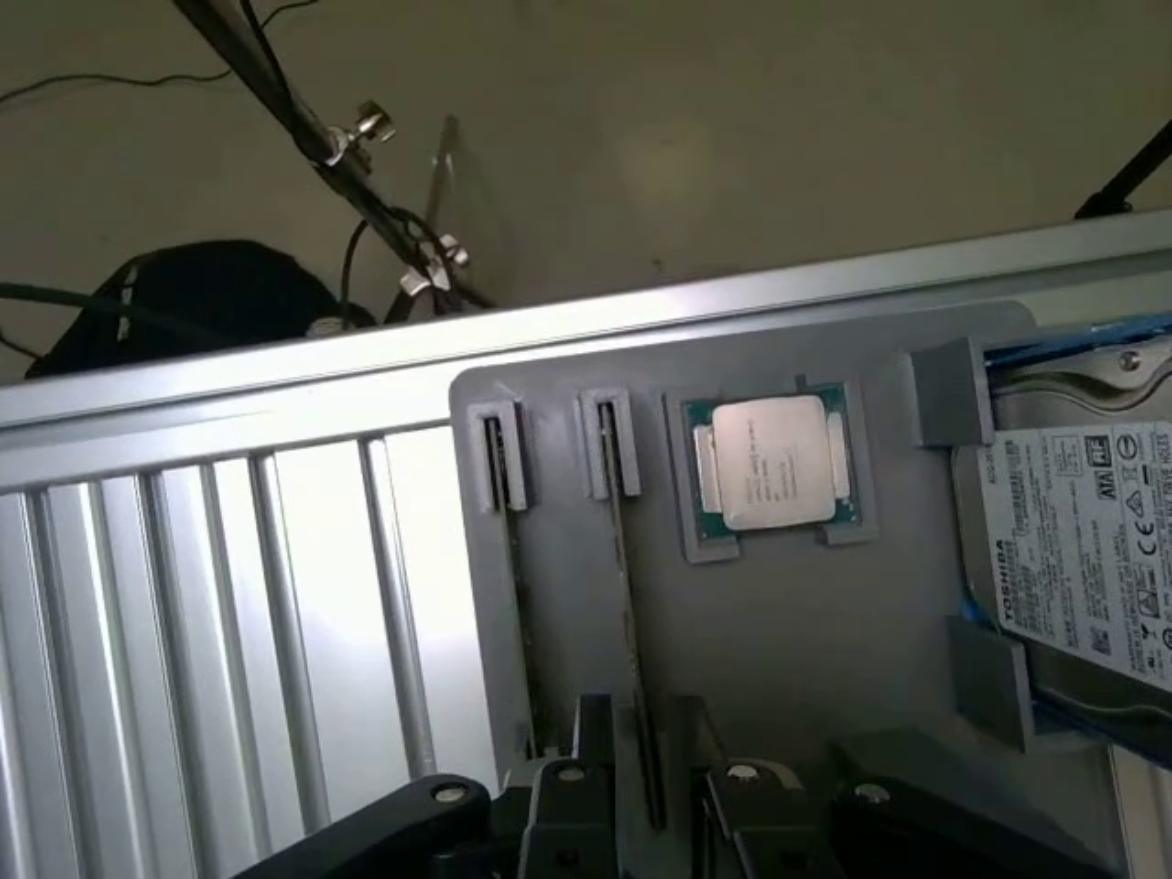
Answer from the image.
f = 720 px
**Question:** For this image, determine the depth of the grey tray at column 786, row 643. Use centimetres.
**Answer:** The camera is 24.8 cm from the grey tray at column 786, row 643.

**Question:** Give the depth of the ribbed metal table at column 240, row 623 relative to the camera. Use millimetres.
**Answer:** Depth: 253 mm.

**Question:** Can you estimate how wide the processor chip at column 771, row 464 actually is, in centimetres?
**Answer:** 3.9 cm, roughly.

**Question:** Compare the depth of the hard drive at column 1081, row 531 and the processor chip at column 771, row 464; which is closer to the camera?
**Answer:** The hard drive is closest.

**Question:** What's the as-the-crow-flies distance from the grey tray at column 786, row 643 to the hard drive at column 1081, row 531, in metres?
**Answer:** Somewhere around 0.098 m.

